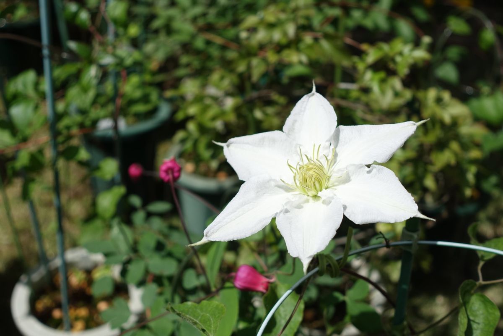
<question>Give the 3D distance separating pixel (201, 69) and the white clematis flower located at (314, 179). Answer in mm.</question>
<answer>They're about 489 millimeters apart.</answer>
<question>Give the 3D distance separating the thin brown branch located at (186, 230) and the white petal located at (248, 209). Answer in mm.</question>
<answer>They're about 111 millimeters apart.</answer>
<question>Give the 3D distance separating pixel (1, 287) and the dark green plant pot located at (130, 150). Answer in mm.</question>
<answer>They're about 240 millimeters apart.</answer>
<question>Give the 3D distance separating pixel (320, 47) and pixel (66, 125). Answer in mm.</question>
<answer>They're about 231 millimeters apart.</answer>
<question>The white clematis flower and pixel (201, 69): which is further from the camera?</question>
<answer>Pixel (201, 69) lies farther out.</answer>
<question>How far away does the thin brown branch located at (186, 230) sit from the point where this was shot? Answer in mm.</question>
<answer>Looks like 519 millimeters.</answer>
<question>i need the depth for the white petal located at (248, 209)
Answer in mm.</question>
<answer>Depth: 418 millimeters.</answer>
